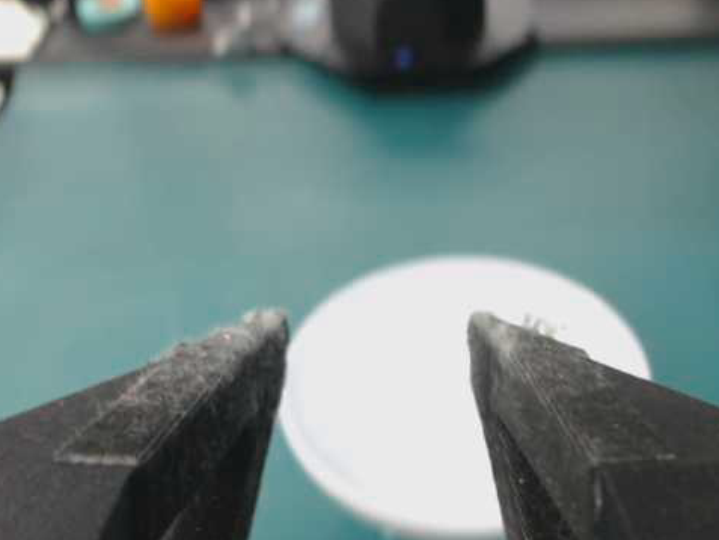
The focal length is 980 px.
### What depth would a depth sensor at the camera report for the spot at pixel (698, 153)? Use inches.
The spot at pixel (698, 153) is at a depth of 25.3 inches.

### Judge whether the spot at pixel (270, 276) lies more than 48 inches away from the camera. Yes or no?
No

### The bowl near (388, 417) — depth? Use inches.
In this image, the depth of the bowl near (388, 417) is roughly 18.1 inches.

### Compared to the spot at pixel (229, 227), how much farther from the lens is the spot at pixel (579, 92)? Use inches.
Along the optical axis, the spot at pixel (579, 92) lies beyond the spot at pixel (229, 227) by 4.4 inches.

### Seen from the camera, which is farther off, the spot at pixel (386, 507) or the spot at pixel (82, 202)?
Of the spot at pixel (386, 507) and the spot at pixel (82, 202), the more distant from the viewpoint is the spot at pixel (82, 202).

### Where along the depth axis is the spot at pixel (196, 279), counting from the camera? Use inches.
By my estimate, the spot at pixel (196, 279) is 22.2 inches from the camera.

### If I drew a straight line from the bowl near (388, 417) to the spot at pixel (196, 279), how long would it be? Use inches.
The segment joining the bowl near (388, 417) and the spot at pixel (196, 279) has a length of 6.4 inches.

